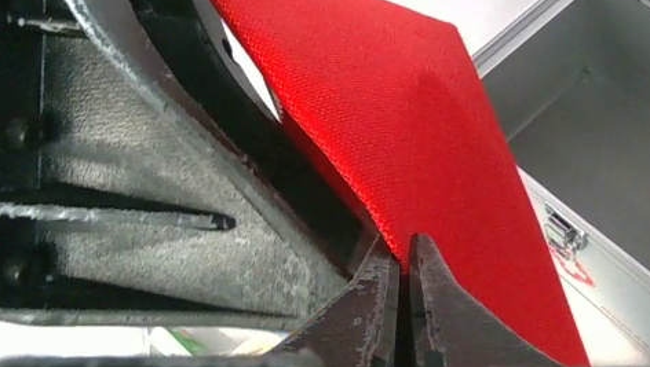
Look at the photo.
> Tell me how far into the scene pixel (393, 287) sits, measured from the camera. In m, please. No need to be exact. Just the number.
0.11
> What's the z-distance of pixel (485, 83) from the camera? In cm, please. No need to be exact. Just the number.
39
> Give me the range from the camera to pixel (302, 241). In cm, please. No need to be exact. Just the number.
13
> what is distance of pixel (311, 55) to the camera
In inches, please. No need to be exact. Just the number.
6
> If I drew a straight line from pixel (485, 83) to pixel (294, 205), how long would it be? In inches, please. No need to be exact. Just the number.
11
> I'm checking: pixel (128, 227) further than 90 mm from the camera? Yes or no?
yes
